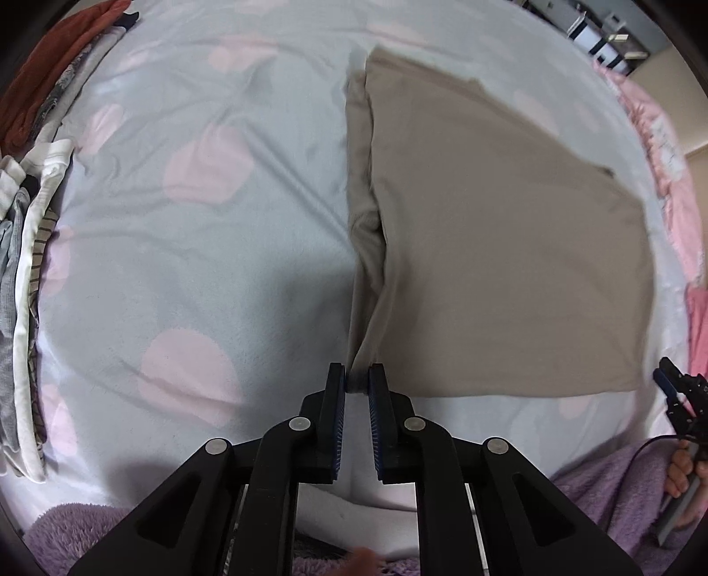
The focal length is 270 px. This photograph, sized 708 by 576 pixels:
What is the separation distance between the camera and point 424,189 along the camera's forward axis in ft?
0.485

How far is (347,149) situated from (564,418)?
0.266m

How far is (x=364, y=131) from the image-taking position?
0.158 m

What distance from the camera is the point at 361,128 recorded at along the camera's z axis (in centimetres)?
15.9

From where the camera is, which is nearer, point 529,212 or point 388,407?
point 388,407

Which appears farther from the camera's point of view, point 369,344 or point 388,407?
point 369,344

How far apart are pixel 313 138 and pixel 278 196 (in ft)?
0.165

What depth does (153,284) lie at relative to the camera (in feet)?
0.453

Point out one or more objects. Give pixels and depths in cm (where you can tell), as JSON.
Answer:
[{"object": "beige garment", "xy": [487, 244], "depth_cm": 14.8}, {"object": "rust-red garment", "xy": [44, 67]}]

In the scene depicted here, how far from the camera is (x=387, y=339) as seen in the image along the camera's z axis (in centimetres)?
13.4

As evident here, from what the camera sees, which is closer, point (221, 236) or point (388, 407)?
point (388, 407)

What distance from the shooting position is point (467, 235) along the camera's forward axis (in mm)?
146

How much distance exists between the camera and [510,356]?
0.143 metres

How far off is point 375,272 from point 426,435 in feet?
0.284

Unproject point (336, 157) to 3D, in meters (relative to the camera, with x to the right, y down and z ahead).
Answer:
(-0.011, -0.090, 0.161)

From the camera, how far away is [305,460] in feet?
0.217

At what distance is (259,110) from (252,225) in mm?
97

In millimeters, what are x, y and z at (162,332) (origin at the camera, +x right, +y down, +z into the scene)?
(-117, 22, 136)
